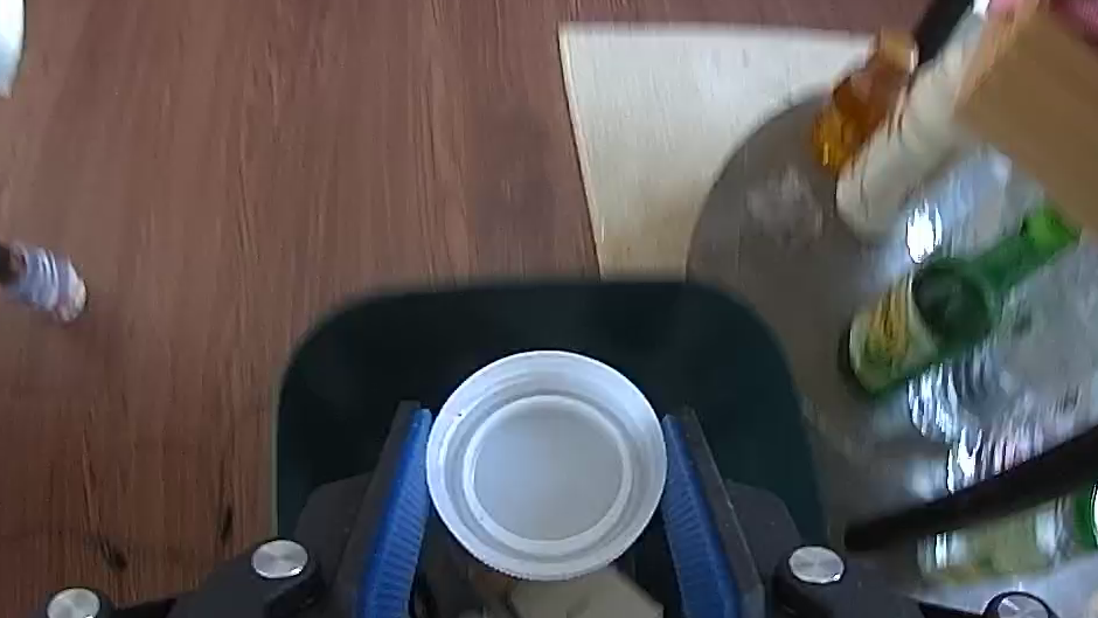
Camera-relative depth: does the green bottle move closer or farther to get to the white lid? Closer
Vertically in the image, from the white lid to the green bottle: up or down? Up
left or right: which way does the dark bin at column 736, row 356 go to reach the green bottle? Right
in this photo, which way does the green bottle have to slide to end up at the white lid: right or left? Left
With the camera as the reference point, is the white lid closer or farther than the dark bin at column 736, row 356? Closer
Would you say the white lid is narrower than 8 centimeters? Yes
